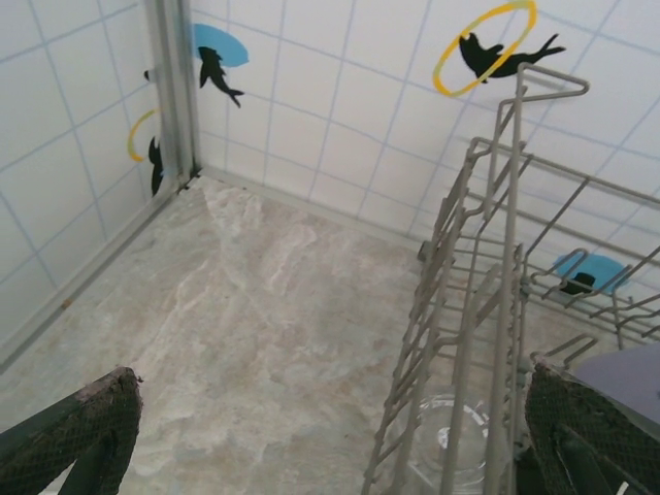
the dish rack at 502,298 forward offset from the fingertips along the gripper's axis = 7.7 cm
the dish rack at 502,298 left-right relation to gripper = right
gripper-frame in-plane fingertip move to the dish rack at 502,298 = right: 7.4 cm, down: 2.7 cm
